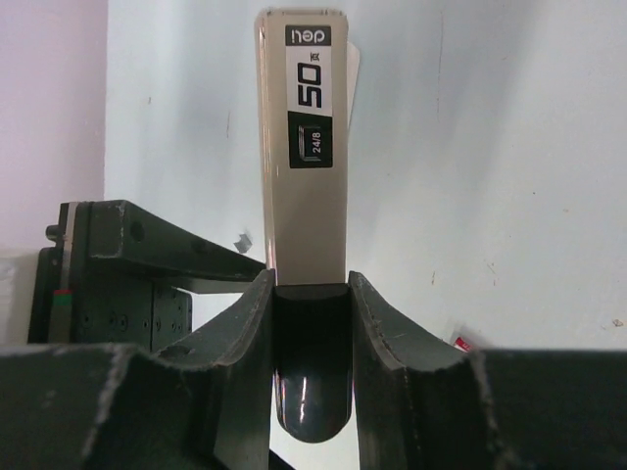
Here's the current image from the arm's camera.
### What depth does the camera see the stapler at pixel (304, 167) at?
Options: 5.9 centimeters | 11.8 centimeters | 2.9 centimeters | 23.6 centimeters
11.8 centimeters

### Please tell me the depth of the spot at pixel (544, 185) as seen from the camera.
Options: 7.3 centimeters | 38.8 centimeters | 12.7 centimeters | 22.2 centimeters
22.2 centimeters

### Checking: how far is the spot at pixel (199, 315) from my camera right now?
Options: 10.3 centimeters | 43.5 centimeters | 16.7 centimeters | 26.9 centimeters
43.5 centimeters

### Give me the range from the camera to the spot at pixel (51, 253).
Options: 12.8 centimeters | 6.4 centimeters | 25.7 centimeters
12.8 centimeters

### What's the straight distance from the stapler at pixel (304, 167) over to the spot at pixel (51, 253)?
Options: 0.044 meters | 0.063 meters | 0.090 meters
0.090 meters

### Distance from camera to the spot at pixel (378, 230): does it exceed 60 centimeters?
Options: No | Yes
No

